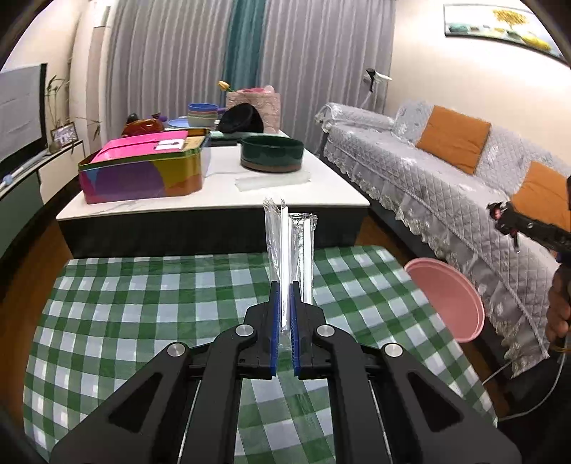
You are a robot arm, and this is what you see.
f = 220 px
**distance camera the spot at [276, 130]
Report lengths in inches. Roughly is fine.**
about 32 inches

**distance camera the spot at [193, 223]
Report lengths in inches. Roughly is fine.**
about 12 inches

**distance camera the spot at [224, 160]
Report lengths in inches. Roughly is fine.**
about 19 inches

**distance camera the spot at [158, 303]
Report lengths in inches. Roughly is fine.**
about 11 inches

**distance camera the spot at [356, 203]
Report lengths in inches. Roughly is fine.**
about 15 inches

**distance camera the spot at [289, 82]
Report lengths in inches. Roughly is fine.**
about 69 inches

